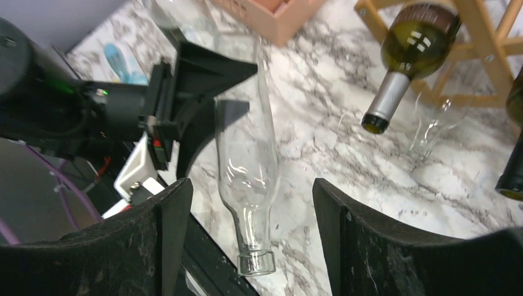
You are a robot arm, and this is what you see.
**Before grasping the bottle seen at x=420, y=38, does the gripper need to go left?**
no

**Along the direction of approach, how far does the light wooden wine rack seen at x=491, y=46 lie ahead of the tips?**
Approximately 18.6 cm.

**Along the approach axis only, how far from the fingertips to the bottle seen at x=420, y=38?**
Around 20.1 cm forward.

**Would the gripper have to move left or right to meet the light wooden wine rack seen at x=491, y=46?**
Right, that's it.

